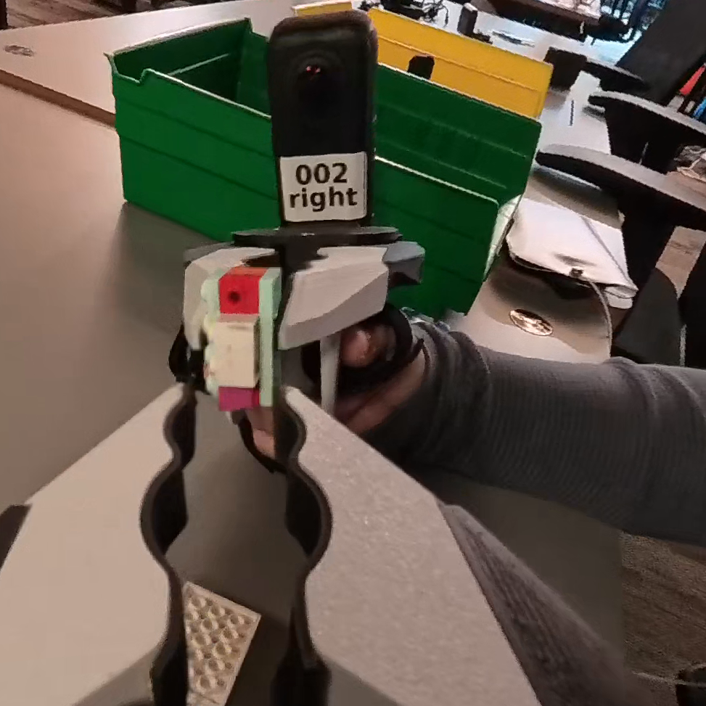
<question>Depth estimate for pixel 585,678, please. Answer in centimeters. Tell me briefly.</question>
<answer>7.0 centimeters.</answer>
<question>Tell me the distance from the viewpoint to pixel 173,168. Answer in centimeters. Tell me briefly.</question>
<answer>The depth is 44.0 centimeters.</answer>
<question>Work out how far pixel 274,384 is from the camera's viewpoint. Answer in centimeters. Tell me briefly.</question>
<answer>About 15.1 centimeters.</answer>
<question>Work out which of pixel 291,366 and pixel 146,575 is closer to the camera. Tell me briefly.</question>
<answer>Pixel 146,575 is closer.</answer>
